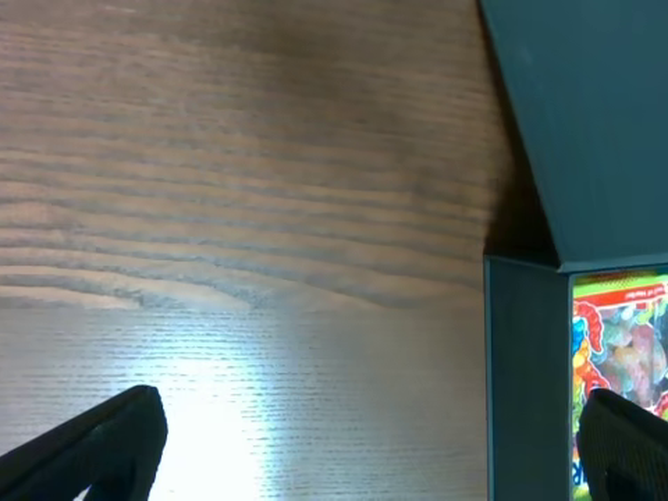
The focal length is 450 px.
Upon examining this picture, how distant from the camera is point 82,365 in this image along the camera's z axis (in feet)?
0.830

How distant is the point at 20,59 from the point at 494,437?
0.339 m

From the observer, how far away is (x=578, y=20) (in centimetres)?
24.9

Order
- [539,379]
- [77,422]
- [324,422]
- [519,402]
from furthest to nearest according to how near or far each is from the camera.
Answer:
[324,422] > [519,402] > [539,379] > [77,422]

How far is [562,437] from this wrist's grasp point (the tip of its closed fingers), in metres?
0.171

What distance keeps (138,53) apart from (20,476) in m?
0.230

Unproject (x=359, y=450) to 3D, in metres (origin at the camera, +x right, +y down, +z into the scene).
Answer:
(0.016, 0.123, 0.277)

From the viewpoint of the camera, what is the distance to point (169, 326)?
256mm

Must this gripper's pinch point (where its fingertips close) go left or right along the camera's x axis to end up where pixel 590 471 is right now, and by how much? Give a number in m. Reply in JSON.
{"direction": "right", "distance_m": 0.045}

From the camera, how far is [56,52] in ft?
0.776

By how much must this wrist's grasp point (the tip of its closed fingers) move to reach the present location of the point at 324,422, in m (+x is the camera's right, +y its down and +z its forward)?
(-0.012, 0.070, 0.178)

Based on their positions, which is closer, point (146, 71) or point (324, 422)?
point (146, 71)

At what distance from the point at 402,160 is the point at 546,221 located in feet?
0.309

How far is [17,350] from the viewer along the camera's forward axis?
24.8 centimetres

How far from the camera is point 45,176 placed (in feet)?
0.793

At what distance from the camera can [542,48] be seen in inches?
9.33

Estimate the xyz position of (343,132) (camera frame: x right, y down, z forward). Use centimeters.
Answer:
(0.6, -6.7, 25.7)

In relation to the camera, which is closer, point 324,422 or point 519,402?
point 519,402

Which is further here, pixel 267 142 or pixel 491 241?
pixel 491 241

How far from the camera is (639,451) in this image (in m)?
0.071

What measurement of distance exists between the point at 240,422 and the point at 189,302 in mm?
76

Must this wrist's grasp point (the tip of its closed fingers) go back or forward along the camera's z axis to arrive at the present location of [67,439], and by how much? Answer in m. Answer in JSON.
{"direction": "back", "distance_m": 0.023}

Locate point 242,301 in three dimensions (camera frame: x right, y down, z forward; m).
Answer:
(-0.051, 0.029, 0.260)

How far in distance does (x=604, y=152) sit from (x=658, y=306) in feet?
0.384

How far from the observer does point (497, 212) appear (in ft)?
0.894

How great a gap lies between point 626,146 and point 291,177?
17.7cm

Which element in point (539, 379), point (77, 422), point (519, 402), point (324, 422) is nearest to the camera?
point (77, 422)
